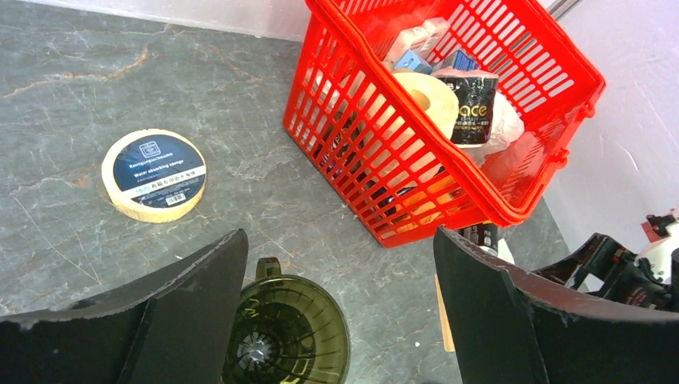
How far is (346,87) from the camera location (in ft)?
1.264

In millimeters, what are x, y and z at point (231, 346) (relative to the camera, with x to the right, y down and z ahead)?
(-100, 136, 303)

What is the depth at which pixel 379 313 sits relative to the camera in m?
0.484

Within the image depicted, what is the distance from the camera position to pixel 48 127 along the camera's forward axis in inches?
15.66

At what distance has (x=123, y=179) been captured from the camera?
372 mm

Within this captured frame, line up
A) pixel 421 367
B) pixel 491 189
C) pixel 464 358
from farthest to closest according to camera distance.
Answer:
pixel 421 367 → pixel 491 189 → pixel 464 358

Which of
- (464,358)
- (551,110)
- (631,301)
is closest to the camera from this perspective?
(464,358)

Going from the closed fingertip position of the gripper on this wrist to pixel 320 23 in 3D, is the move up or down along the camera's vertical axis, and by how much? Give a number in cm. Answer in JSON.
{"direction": "up", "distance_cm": 19.6}

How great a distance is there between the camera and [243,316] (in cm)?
29.2

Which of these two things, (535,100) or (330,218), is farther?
(535,100)

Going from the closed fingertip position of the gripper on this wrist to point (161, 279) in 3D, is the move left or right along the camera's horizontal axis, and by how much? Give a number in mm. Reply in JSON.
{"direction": "left", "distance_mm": 46}

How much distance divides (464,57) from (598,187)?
0.407m

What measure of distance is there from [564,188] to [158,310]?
897 millimetres

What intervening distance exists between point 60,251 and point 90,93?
8.14 inches

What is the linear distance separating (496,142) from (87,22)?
644mm

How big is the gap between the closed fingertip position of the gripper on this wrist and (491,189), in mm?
219

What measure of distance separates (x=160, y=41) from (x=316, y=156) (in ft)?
0.951

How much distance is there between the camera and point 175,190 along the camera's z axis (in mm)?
392

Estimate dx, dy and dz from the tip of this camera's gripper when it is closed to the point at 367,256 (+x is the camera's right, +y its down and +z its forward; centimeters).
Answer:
(3.6, 7.6, 36.5)

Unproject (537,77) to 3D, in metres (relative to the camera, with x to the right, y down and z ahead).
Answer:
(0.349, -0.210, 0.622)

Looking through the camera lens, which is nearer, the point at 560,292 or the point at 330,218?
the point at 560,292

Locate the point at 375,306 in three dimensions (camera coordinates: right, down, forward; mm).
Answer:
(43, 160, 485)

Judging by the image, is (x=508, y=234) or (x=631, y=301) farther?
(x=508, y=234)

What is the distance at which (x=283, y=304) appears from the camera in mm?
295

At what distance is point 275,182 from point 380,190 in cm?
15.1

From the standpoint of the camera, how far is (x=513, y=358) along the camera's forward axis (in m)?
0.080

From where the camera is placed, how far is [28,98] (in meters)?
0.401
